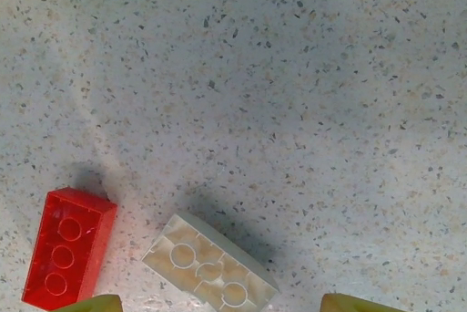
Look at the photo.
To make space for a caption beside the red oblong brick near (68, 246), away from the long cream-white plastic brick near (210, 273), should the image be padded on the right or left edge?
Left.
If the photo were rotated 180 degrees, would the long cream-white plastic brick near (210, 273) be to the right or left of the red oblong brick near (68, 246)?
Left.
